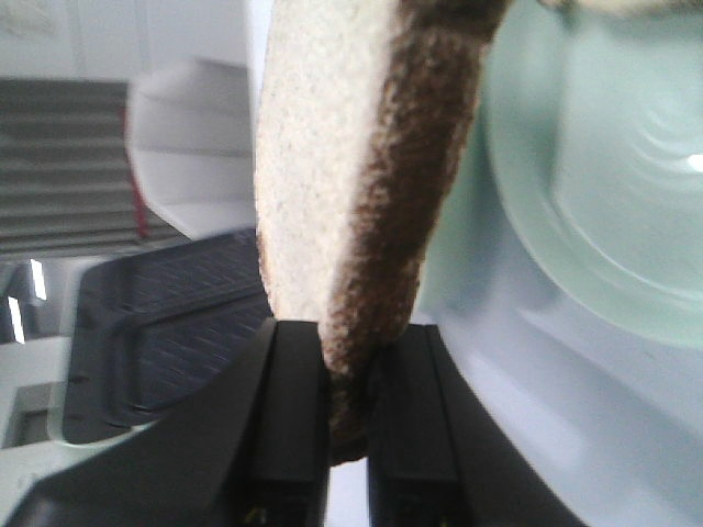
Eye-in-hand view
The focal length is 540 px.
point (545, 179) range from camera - 27 cm.
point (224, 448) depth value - 7 cm.
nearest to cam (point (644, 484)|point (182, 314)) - Point (644, 484).
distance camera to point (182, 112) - 140 cm.
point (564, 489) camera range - 29 cm.
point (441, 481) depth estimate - 7 cm.
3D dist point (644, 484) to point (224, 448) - 24 cm.
